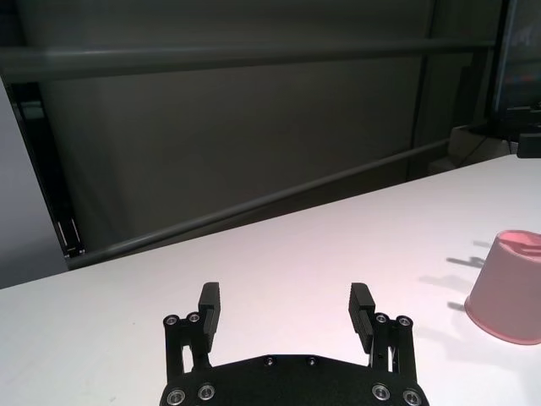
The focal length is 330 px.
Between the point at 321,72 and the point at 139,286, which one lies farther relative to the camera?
the point at 321,72

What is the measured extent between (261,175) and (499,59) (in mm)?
747

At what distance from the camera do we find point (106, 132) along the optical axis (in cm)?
74.2

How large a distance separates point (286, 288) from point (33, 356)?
24.2cm

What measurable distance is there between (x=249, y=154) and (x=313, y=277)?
665 millimetres

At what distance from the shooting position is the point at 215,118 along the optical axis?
88.6 centimetres

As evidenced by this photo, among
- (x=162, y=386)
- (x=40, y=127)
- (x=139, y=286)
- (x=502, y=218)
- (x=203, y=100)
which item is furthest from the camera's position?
(x=203, y=100)

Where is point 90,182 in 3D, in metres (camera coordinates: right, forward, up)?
(-0.414, 0.768, 0.047)

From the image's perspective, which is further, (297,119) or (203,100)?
(297,119)

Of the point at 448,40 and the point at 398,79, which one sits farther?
the point at 398,79

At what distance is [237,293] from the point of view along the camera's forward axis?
358 millimetres

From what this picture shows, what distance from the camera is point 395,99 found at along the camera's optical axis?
4.323ft

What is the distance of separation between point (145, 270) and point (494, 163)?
2.405ft

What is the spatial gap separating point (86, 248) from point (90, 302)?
554 mm

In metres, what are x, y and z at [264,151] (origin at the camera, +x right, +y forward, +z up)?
(-0.011, 1.024, 0.156)

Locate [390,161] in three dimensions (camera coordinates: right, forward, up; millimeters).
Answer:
(417, 1126, 138)

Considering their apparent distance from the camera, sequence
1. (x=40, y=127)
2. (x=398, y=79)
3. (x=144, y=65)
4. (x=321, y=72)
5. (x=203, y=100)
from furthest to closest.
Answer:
1. (x=398, y=79)
2. (x=321, y=72)
3. (x=203, y=100)
4. (x=40, y=127)
5. (x=144, y=65)

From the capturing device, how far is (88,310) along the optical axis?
0.336 meters

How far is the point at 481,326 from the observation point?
307 mm

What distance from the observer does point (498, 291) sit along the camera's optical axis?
28.4 cm

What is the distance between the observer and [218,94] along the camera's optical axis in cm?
86.6

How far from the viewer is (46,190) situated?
28.99 inches

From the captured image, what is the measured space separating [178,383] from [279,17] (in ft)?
3.244
